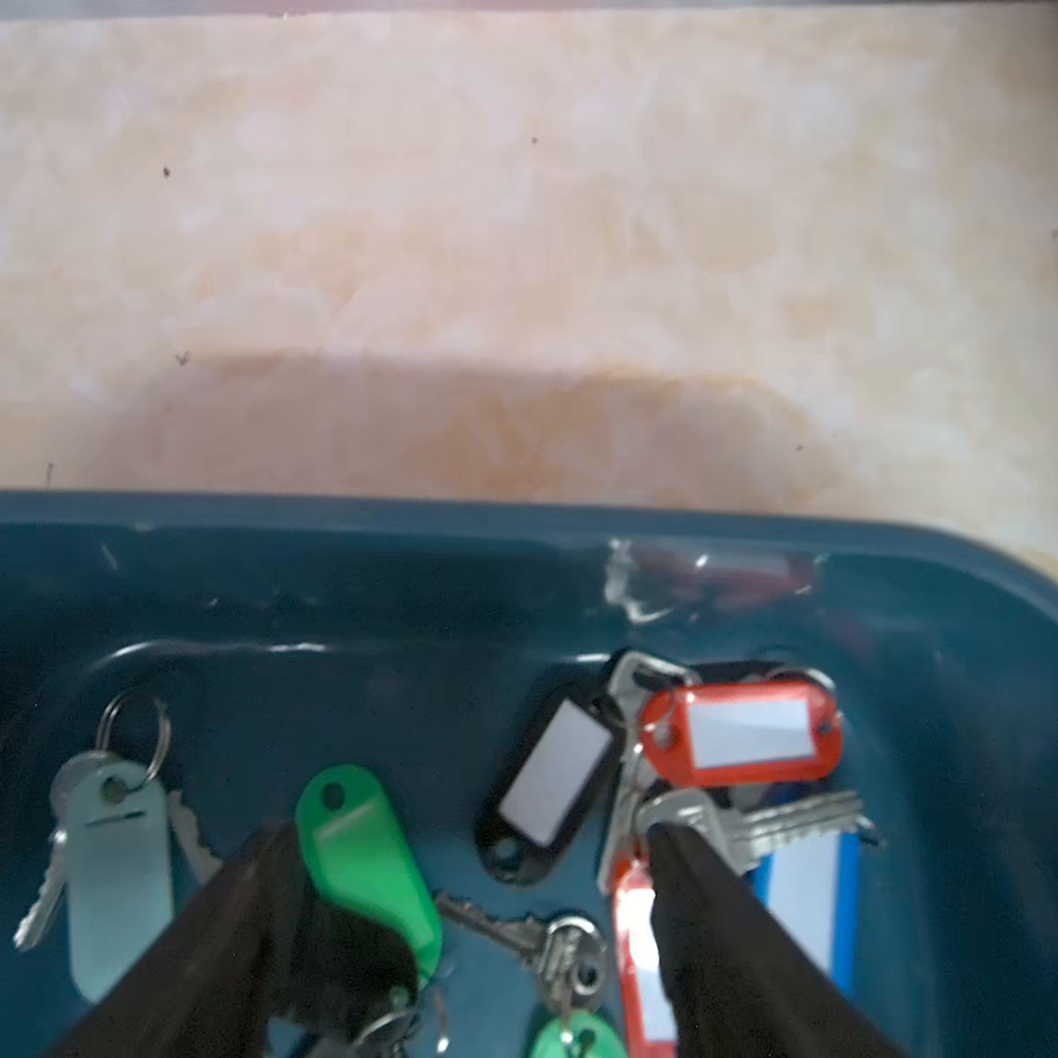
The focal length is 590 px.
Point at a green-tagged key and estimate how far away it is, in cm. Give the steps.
Pixel: (356, 853)
Edges: (326, 898), (413, 859)
Size in pixels = √((413 − 326)² + (898 − 859)²) = 95 px
Real size ≈ 2.1 cm
Distance = focal length × real size / size in pixels = 590 × 2.1 / 95 = 13.0 cm
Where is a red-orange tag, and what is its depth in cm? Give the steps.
Pixel: (720, 733)
Edges: (643, 743), (841, 724)
Size in pixels = √((841 − 643)² + (743 − 724)²) = 199 px
Real size ≈ 4.9 cm
Distance = focal length × real size / size in pixels = 590 × 4.9 / 199 = 14.5 cm
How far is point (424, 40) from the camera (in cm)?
21.6
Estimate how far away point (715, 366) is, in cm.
18.4
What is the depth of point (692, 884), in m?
0.078
